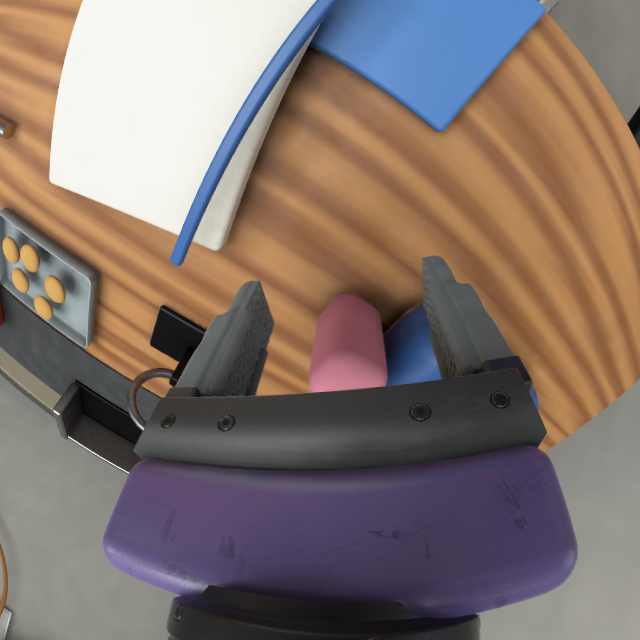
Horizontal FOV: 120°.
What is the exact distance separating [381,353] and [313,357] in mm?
51

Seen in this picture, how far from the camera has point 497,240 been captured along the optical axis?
229 mm

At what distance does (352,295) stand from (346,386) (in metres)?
0.088

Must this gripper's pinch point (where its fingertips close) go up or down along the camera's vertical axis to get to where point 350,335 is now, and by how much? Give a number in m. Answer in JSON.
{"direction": "down", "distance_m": 0.025}

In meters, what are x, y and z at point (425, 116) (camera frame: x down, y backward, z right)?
(-0.142, -0.173, 0.074)

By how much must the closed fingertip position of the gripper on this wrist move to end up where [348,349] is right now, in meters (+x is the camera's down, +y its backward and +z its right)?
(0.033, -0.049, 0.007)

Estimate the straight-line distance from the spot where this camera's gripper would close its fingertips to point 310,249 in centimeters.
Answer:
11.2

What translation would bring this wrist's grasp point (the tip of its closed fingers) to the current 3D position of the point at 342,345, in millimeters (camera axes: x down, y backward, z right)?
(31, -53, 3)

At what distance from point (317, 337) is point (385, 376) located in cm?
6.6

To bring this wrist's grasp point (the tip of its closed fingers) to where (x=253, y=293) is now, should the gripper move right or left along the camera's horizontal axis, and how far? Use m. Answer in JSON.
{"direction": "left", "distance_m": 0.043}

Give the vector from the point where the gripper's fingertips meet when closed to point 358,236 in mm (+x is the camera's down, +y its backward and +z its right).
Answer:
(-54, -90, 20)

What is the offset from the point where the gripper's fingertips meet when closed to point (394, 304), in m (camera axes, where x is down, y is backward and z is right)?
(0.000, -0.125, 0.057)

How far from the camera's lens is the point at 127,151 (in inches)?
7.21

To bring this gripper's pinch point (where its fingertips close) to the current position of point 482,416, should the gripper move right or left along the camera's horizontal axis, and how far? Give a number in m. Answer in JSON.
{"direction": "right", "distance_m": 0.021}

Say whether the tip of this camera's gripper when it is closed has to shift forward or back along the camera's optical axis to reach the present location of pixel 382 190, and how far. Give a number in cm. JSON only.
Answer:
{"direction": "forward", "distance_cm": 6.6}

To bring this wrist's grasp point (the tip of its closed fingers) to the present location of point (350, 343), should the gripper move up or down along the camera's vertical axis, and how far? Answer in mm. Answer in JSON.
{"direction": "down", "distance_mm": 30}

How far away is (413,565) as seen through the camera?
34mm

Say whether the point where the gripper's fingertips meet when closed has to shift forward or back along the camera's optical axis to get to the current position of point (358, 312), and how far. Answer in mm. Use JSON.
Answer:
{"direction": "forward", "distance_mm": 89}

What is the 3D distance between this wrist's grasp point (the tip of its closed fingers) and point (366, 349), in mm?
71

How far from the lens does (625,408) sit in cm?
78.3
